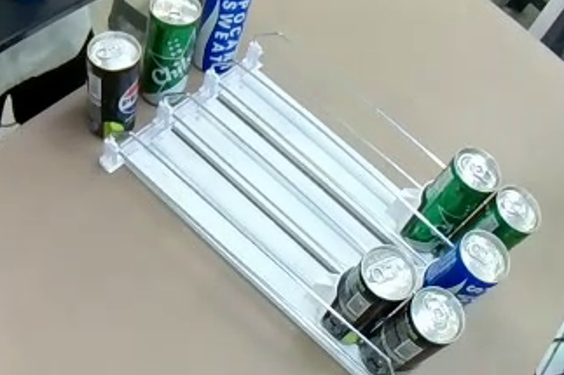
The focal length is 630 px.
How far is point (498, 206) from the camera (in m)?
0.566
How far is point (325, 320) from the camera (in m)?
0.613
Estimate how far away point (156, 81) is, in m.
0.658
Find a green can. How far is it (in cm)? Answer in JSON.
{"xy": [175, 11], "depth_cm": 59.0}
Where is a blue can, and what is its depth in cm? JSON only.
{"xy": [477, 260], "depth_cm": 53.3}
